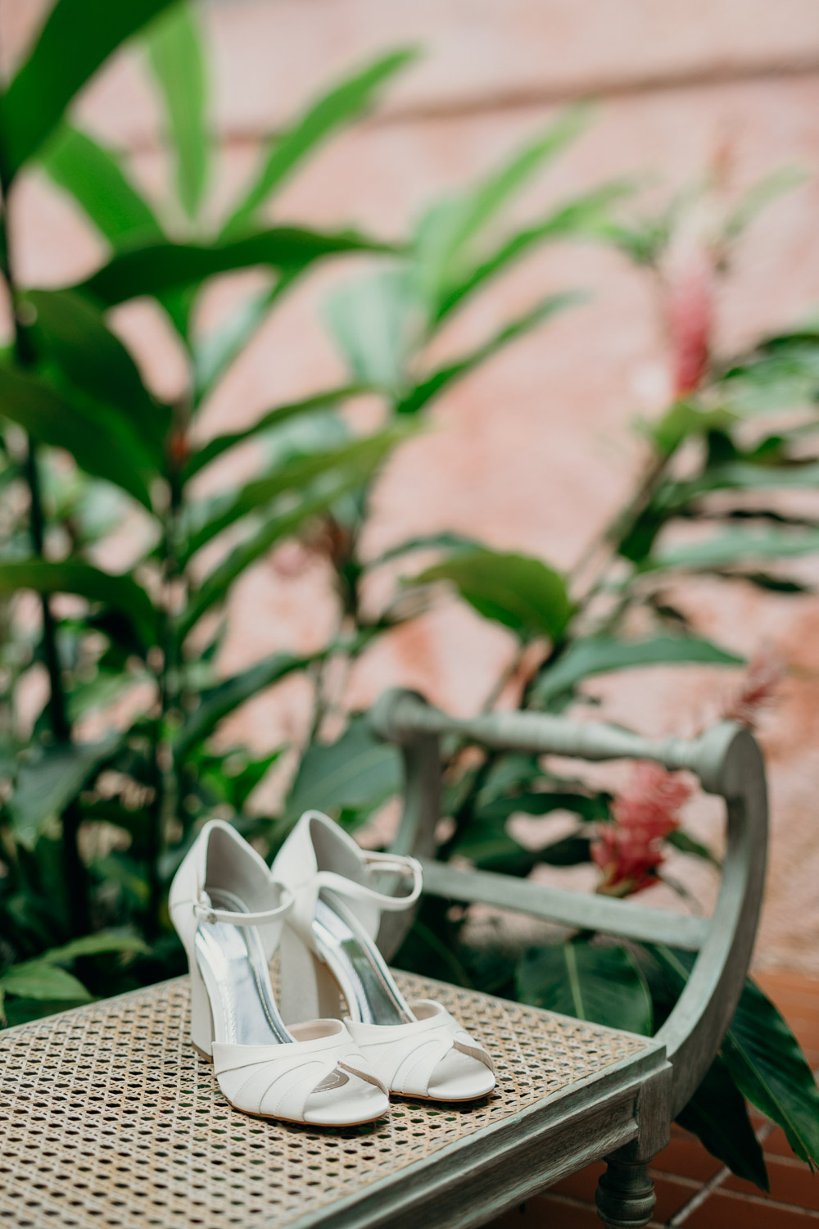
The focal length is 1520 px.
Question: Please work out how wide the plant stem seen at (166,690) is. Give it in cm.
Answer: I'd estimate 1.5 centimeters.

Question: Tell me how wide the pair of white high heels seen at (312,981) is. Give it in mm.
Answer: Just about 169 millimeters.

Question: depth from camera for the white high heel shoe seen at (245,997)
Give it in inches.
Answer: Somewhere near 37.0 inches.

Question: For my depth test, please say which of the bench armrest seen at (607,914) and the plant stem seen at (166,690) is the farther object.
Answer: The plant stem lies farther out.

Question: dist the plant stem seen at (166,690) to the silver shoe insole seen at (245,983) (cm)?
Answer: My estimate is 33.6 centimeters.

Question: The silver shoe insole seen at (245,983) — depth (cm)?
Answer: About 94.8 centimeters.

